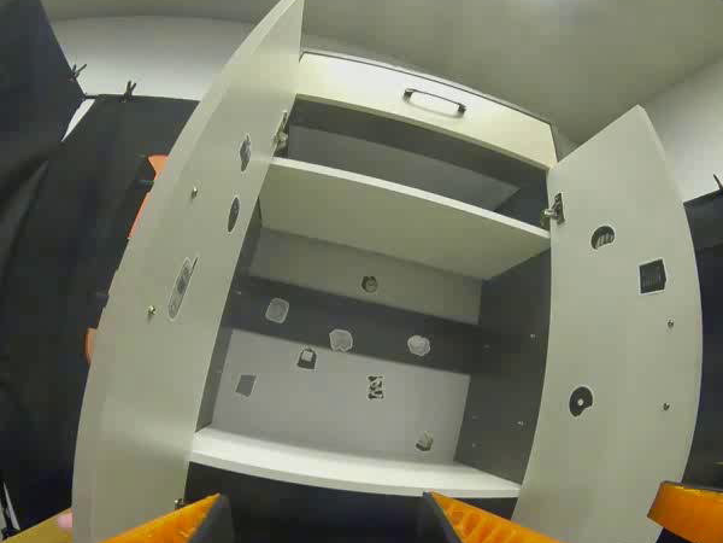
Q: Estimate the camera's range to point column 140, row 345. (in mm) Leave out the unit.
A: 202
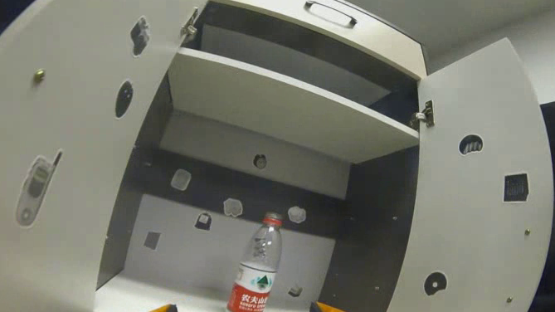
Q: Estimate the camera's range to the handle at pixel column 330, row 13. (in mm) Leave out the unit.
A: 428
